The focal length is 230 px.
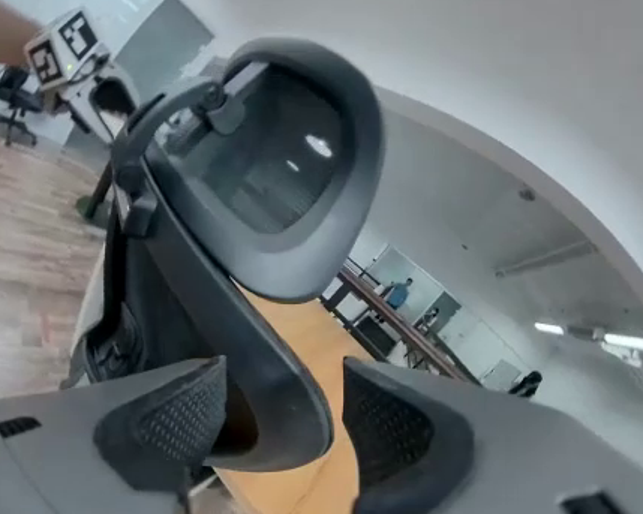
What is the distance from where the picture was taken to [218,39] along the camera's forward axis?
83.99 inches

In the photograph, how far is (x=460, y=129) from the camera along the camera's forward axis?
1.278 m

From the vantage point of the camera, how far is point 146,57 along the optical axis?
66.40 inches

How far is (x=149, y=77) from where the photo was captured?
1.881m

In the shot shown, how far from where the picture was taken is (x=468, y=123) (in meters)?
1.198

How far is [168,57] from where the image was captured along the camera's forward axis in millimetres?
1884
